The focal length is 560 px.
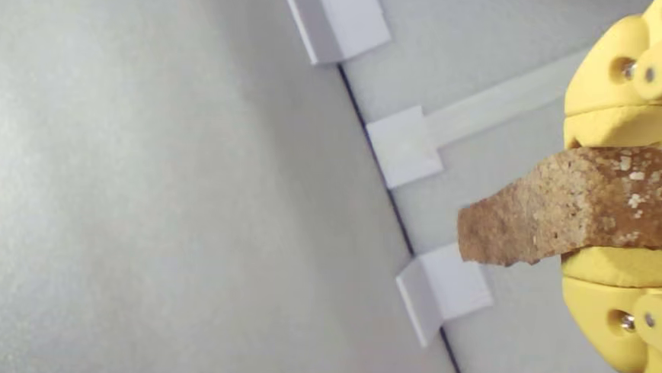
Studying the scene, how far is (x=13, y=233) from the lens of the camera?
1.139ft

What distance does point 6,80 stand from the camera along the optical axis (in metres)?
0.37

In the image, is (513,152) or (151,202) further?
(513,152)

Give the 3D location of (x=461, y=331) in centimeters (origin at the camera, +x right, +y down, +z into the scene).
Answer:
(13.5, 15.2, 61.3)

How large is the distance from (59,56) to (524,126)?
0.45 meters

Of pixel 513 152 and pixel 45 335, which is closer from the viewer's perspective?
pixel 45 335

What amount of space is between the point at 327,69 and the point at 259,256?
0.23 meters

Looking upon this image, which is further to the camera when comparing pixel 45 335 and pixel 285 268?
pixel 285 268

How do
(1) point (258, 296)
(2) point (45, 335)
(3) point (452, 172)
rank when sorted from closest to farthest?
(2) point (45, 335) → (1) point (258, 296) → (3) point (452, 172)

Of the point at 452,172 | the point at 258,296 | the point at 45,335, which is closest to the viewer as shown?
the point at 45,335

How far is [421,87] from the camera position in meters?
0.62

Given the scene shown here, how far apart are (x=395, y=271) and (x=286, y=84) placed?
21.4 cm

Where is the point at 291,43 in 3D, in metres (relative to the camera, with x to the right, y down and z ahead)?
(-0.038, -0.139, 0.551)

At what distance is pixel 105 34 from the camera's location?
1.392 ft

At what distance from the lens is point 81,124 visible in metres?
0.39

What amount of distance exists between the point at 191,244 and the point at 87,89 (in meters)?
0.14

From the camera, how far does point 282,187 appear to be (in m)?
0.49

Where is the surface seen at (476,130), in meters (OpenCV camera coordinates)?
(0.150, -0.058, 0.615)

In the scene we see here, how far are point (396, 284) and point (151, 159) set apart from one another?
0.909 feet

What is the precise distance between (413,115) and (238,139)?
0.22m

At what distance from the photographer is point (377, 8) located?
0.61 metres

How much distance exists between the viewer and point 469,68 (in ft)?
2.03

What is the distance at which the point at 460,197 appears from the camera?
61.5 cm
